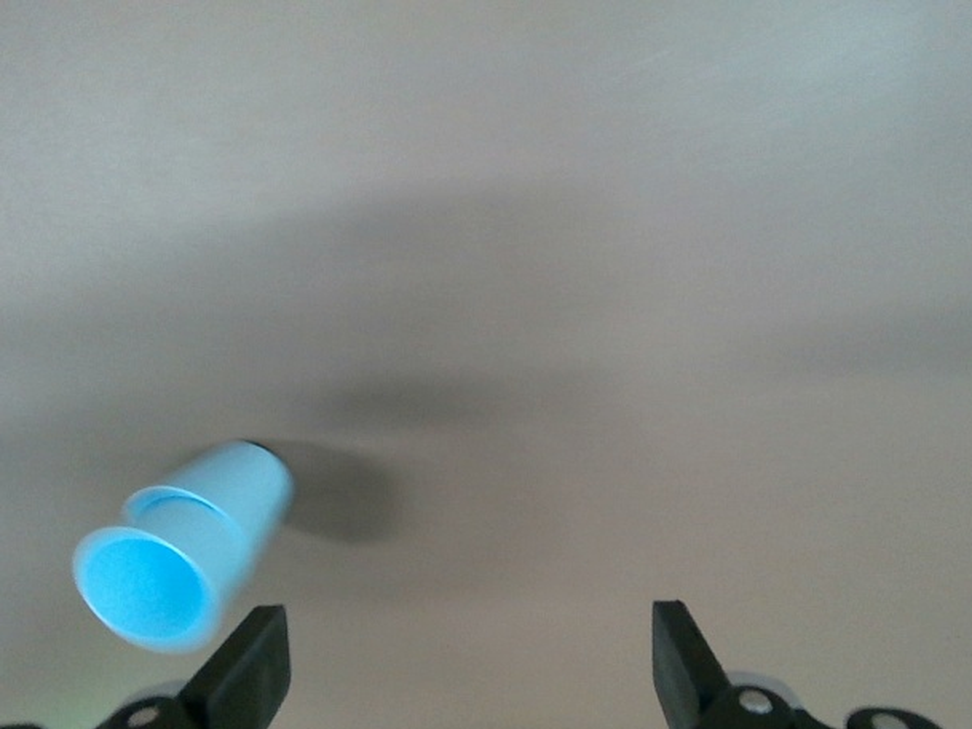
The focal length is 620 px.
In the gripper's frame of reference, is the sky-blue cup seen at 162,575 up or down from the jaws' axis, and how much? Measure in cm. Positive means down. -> 6.7
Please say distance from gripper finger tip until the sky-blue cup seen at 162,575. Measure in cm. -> 26.3
